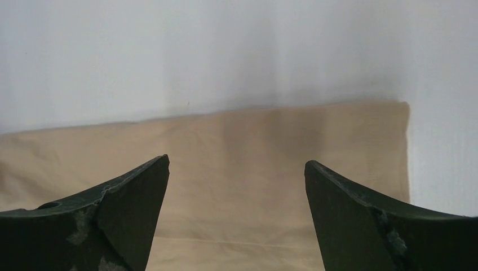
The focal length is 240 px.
### Is the fingertip distance to the tan cloth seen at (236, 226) shorter than 200 mm? (Y/N)
Y

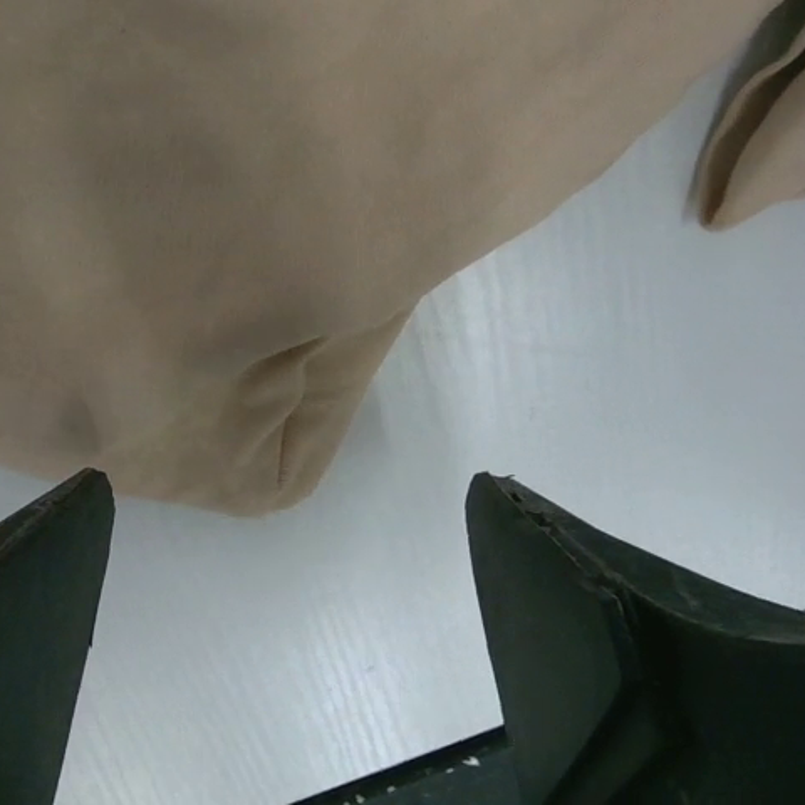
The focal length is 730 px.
### Is the fingertip distance to the tan cloth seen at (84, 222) shorter than 150 mm? (Y/N)
Y

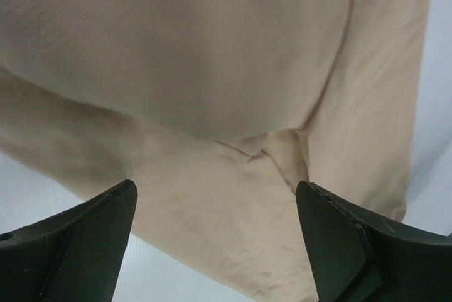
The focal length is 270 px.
### Is the fingertip distance to the tan cloth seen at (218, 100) shorter than 32 mm? (Y/N)
N

